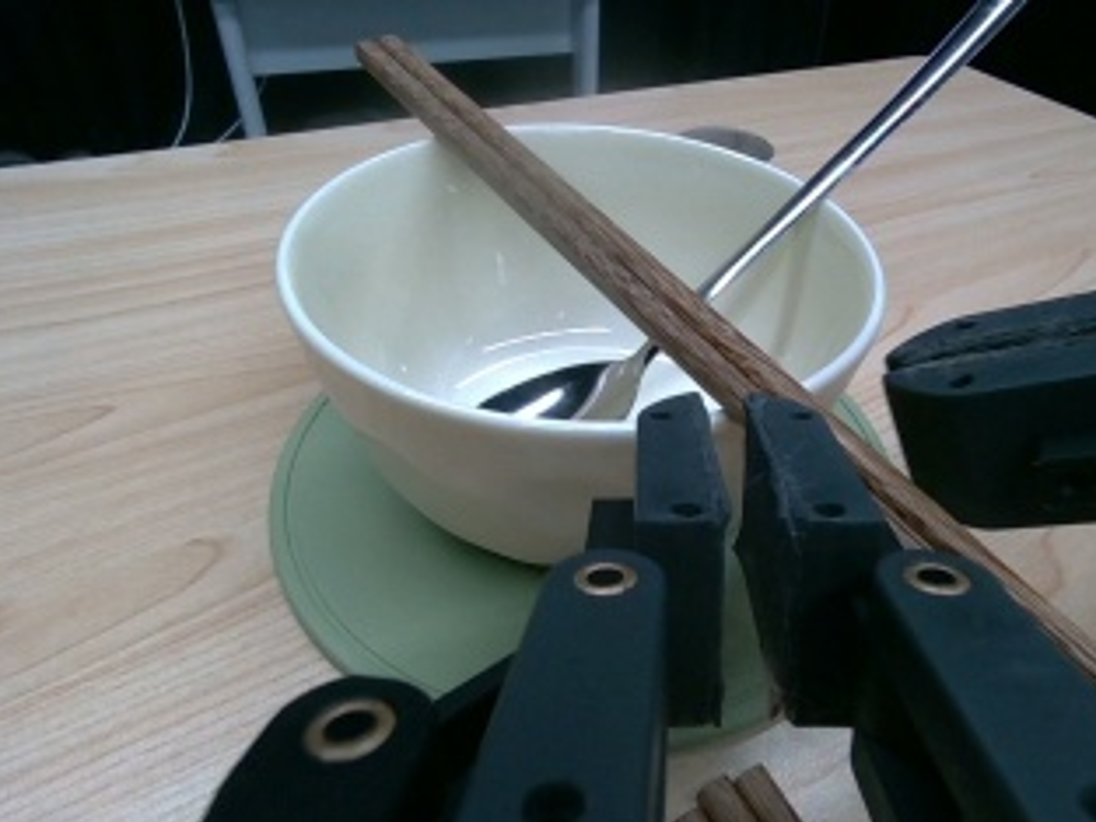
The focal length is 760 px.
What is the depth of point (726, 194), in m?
0.20
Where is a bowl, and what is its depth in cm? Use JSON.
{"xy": [439, 306], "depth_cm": 19.8}
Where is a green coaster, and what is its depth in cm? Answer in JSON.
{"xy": [414, 603], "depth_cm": 16.5}
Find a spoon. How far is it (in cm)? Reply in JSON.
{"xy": [583, 393], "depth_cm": 18.9}
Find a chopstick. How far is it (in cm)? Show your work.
Position in the image: (733, 369)
Endpoints: (729, 414), (775, 361)
Span in the image = √((775 − 729)² + (414 − 361)²) = 70 px
Real span ≈ 1.1 cm
Depth = focal length × real span / span in the image = 760 × 1.1 / 70 = 11.9 cm
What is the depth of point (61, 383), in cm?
21.4
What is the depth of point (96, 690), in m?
0.15
